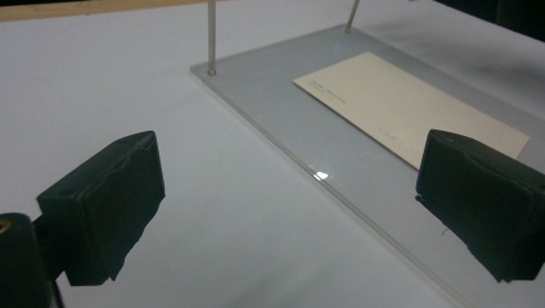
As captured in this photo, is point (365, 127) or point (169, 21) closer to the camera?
point (365, 127)

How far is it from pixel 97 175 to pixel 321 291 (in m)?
0.116

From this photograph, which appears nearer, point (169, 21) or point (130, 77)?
point (130, 77)

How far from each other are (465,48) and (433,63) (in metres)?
0.104

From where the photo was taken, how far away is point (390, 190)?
7.49 inches

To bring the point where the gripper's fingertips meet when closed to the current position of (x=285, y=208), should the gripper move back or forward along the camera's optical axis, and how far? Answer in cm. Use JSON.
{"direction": "forward", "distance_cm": 6.1}

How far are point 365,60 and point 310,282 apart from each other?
0.272m

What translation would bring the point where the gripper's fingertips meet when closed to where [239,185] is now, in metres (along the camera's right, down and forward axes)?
(-0.026, 0.024, 0.069)

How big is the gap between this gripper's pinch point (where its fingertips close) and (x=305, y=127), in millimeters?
122

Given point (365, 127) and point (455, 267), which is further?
point (365, 127)

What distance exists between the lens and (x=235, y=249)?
147mm

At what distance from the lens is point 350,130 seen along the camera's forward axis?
9.12 inches

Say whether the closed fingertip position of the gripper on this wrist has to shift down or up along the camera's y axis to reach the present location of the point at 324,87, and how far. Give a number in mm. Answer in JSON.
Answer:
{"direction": "up", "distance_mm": 60}

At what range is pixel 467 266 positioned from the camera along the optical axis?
157mm

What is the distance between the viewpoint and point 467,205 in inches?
2.90

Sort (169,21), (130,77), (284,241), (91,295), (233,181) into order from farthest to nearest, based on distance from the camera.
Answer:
(169,21) > (130,77) > (233,181) > (284,241) > (91,295)

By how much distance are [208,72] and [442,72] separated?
0.276 meters

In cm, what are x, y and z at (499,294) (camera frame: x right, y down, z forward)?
(12.1, 7.5, 14.8)

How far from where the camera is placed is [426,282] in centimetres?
14.7

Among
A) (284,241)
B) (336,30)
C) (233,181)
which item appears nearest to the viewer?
(284,241)

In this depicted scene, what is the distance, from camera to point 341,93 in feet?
0.884

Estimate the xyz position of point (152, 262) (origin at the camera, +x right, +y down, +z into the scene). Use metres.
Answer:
(-0.059, 0.053, 0.136)

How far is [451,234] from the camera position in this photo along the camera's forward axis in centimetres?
17.1

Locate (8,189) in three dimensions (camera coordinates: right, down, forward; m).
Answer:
(-0.146, 0.019, 0.153)

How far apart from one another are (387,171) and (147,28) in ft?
0.965

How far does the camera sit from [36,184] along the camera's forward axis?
0.518ft

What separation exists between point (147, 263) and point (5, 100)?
17.5 cm
